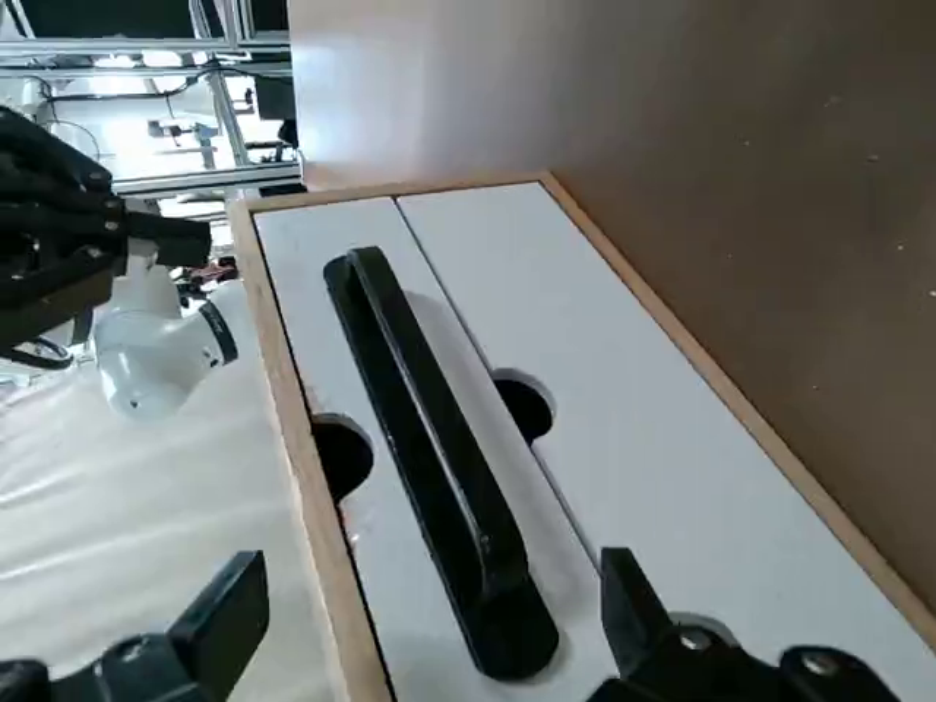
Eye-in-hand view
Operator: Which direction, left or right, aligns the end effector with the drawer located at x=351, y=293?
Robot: Left
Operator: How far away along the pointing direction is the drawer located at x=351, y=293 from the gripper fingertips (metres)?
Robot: 0.118 m
